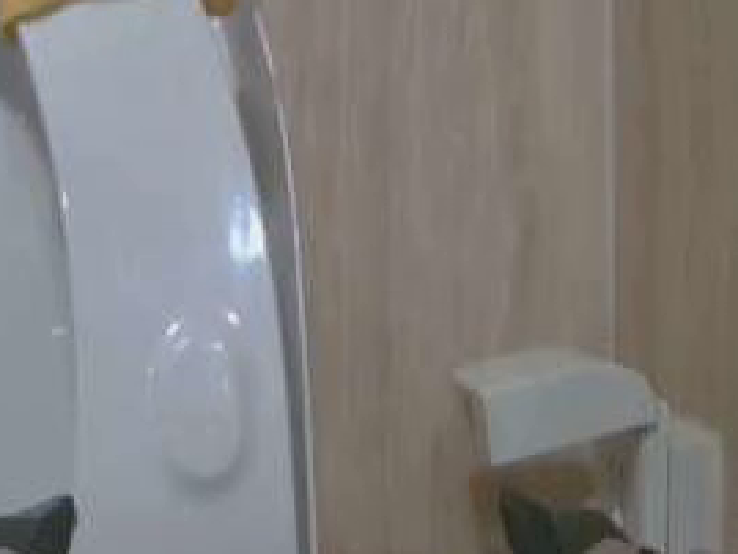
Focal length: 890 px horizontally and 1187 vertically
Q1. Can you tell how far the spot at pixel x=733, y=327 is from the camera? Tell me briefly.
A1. Around 0.593 m.

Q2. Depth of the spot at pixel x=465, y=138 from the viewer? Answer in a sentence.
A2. It's about 0.729 m away.

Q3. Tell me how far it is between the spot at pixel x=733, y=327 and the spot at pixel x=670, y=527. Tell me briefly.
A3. 0.102 m or so.

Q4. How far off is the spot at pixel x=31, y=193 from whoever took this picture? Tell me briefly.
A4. Roughly 0.400 m.

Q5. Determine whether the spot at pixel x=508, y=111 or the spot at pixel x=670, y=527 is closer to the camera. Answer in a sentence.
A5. The spot at pixel x=670, y=527 is closer.

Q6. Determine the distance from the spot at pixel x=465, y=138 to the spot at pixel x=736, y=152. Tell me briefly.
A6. 0.209 m or so.

